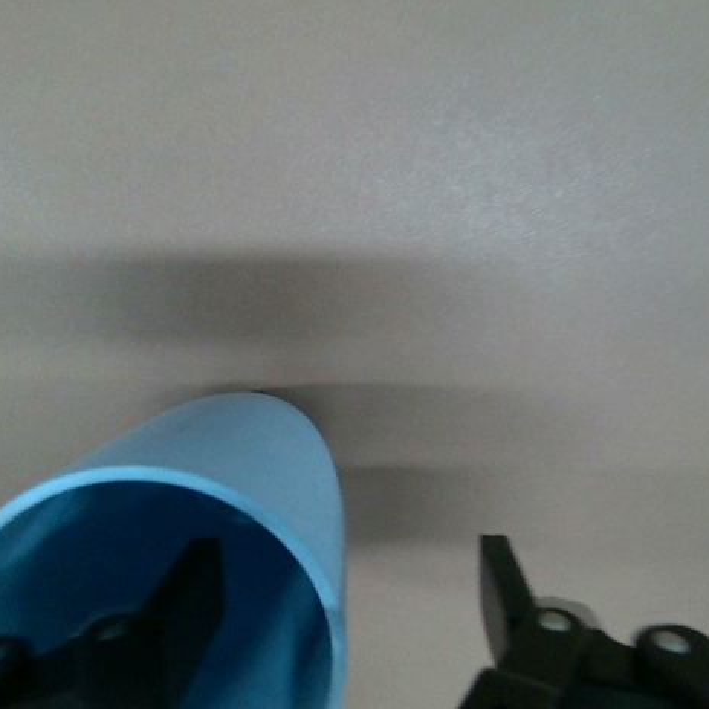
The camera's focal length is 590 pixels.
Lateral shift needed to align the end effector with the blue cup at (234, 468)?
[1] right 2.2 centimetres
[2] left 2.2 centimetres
2
